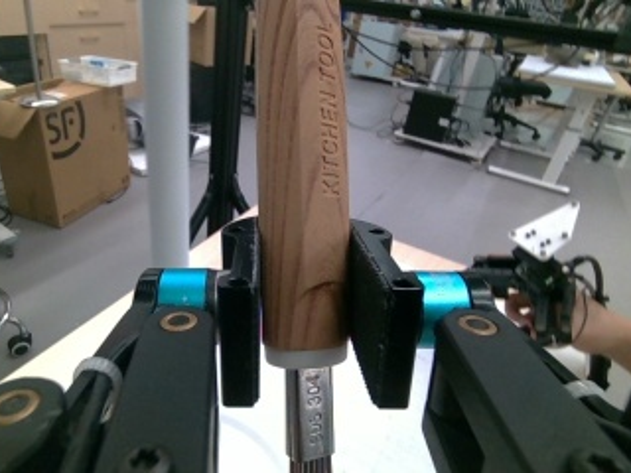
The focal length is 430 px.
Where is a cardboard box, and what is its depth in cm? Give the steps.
Position in the image: (64, 142)
Edge pixels: (30, 84), (96, 205)
Apparent size = sqrt((96 - 30)^2 + (205 - 84)^2) = 138 px
Actual size: about 59.8 cm
Distance = focal length * actual size / apparent size = 430 * 59.8 / 138 = 186.3 cm
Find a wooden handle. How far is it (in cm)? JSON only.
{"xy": [304, 314], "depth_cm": 7.9}
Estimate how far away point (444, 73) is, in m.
3.719
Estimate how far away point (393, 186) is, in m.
2.966
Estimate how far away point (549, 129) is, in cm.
422.9
